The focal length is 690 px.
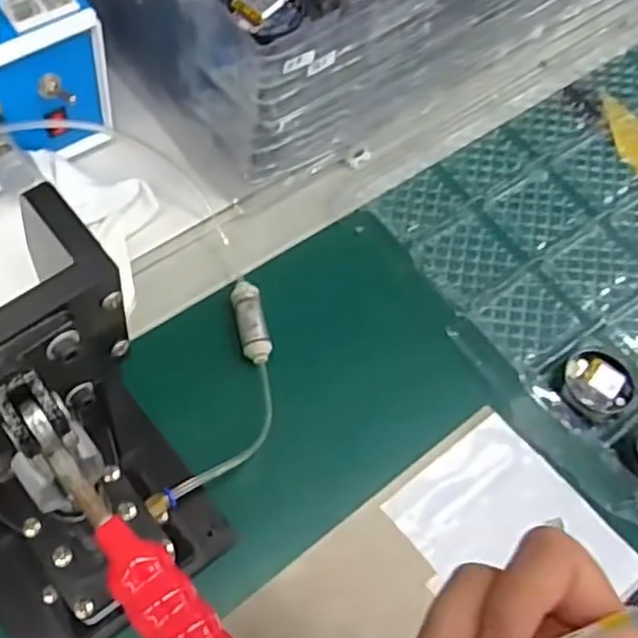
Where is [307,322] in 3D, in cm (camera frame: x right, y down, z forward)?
(-1.1, 0.4, 47.8)

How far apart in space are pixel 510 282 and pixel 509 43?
0.176 meters

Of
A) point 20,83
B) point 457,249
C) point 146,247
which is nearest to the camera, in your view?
point 20,83

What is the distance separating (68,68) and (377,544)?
343mm

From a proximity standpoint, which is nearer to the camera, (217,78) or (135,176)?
(217,78)

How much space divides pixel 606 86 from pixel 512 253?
188 millimetres

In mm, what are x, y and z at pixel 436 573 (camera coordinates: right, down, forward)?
(64, 146, 403)

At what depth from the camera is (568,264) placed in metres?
0.524

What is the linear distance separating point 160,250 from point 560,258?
0.279m

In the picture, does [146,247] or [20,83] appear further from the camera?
[146,247]

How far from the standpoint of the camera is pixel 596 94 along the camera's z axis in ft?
1.989

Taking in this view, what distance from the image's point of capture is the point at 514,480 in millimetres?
434

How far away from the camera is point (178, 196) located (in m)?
0.474

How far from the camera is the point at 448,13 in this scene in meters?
0.459

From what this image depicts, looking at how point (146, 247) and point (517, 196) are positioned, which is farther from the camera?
point (517, 196)

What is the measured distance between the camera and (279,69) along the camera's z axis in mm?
388

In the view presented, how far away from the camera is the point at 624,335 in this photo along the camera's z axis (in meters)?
0.508

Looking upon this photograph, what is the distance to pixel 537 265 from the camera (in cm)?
51.3

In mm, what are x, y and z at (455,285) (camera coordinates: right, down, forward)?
(86, -20, 494)

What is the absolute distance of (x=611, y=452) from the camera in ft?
1.498

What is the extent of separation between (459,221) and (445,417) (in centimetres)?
14.4

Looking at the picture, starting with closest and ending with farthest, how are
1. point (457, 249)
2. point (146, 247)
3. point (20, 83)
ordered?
1. point (20, 83)
2. point (146, 247)
3. point (457, 249)

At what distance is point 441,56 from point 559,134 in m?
0.135
